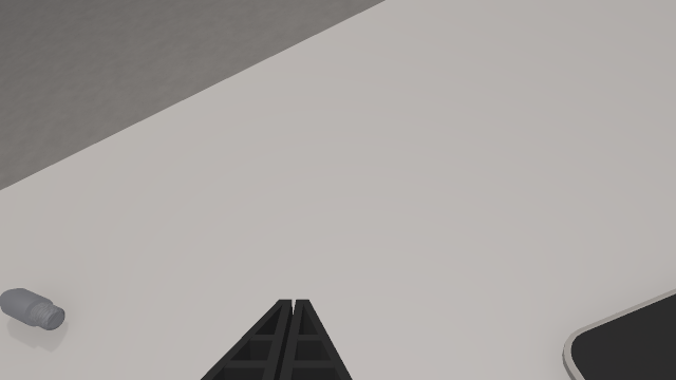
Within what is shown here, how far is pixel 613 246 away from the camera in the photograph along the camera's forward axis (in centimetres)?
17.9

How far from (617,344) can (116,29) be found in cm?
241.1

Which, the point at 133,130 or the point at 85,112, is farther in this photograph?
the point at 85,112

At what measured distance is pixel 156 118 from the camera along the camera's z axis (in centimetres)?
32.7

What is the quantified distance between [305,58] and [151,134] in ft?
0.407

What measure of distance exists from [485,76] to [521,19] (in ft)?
0.193

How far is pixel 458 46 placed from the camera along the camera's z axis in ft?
0.936

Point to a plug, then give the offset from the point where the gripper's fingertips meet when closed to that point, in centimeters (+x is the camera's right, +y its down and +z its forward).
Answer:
(32,308), offset (-14.5, 3.0, 11.5)

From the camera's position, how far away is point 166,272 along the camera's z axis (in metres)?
0.232

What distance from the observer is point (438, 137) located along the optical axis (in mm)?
241

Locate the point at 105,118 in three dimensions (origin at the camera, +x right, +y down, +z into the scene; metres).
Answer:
(-0.854, -0.261, 1.617)

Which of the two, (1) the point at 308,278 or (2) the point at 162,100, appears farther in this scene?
(2) the point at 162,100

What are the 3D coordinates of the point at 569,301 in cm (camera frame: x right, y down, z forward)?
(8.9, 4.3, 17.0)

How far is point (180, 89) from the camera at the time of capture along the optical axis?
5.273 feet

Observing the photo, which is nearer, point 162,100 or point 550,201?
point 550,201

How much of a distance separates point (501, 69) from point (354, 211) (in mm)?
127

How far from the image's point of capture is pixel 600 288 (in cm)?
17.0

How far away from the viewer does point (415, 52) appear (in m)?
0.294
